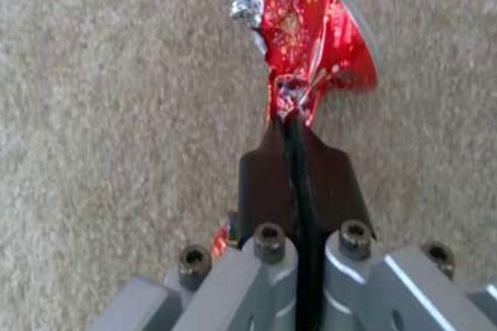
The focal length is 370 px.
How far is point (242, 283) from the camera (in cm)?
7.7
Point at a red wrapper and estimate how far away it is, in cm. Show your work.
Pixel: (313, 34)
Opposite edges: (257, 42), (355, 6)
Apparent span = √((355 − 257)² + (42 − 6)²) = 104 px
Actual span ≈ 3.7 cm
Depth = focal length × actual span ÷ apparent span = 370 × 3.7 ÷ 104 = 13.2 cm
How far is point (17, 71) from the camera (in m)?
0.178
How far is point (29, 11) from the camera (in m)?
0.179
